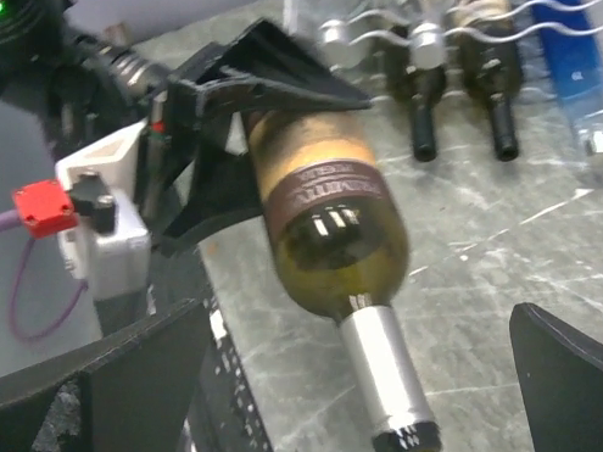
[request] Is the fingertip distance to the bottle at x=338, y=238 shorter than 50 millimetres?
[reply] No.
